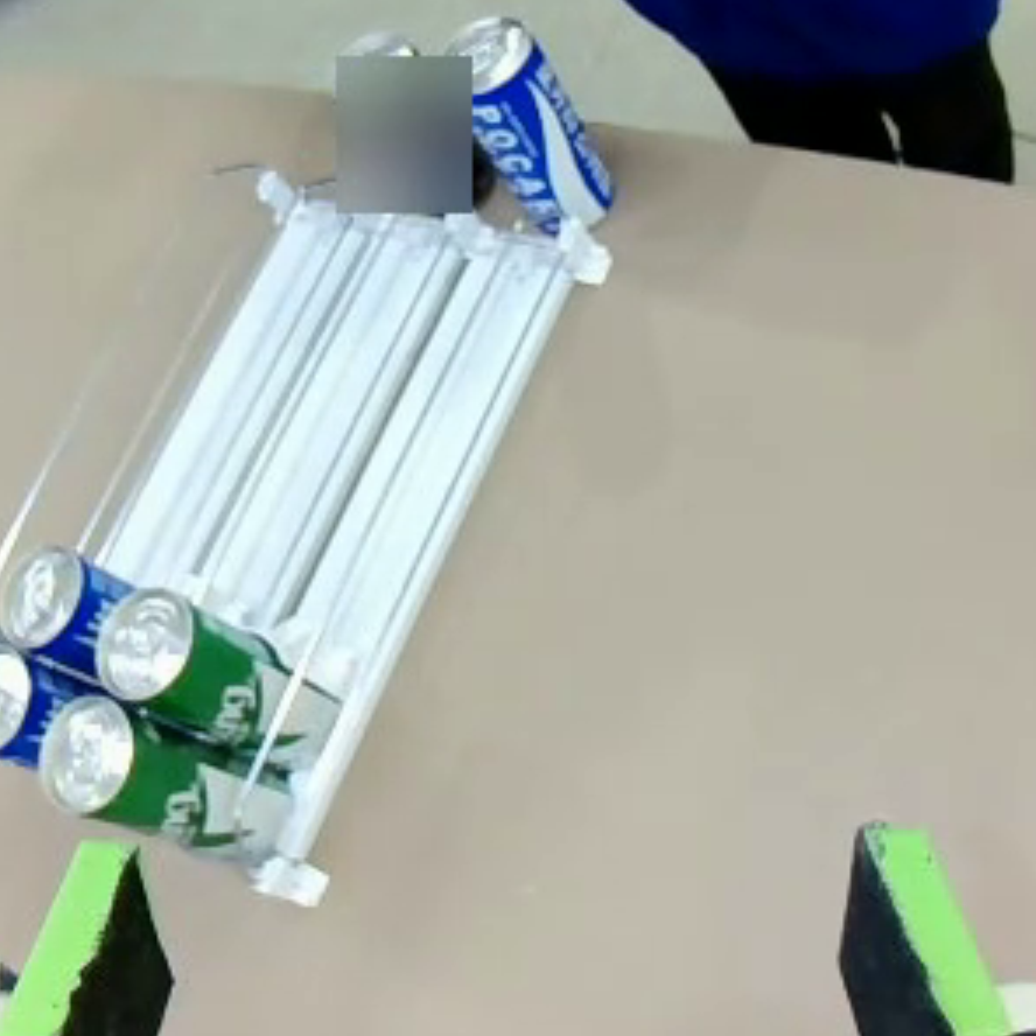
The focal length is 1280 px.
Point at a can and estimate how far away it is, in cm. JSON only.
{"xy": [533, 134], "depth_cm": 64.6}
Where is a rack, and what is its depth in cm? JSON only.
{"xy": [299, 491], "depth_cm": 70.6}
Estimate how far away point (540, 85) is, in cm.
63.2
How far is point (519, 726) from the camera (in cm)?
60.5
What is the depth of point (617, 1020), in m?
0.527
